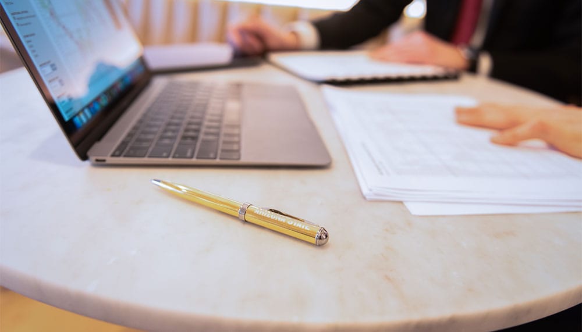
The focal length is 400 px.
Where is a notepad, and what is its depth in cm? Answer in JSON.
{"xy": [352, 68], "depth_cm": 58.0}
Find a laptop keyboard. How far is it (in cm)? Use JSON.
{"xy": [188, 124], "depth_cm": 34.4}
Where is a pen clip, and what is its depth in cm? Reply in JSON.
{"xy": [291, 216], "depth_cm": 25.0}
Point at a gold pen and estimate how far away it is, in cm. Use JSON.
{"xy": [251, 214], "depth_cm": 25.2}
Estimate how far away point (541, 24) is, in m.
0.821
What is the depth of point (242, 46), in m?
0.628
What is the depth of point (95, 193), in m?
0.271
